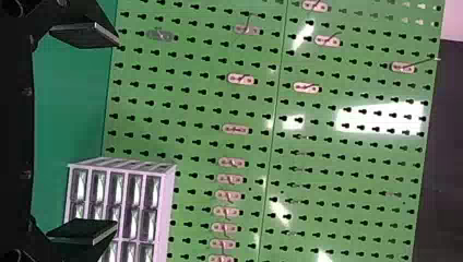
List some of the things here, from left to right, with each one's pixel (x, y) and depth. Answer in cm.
- white plastic drawer cabinet: [138, 195], 52.3 cm
- green metal pegboard: [288, 129], 69.1 cm

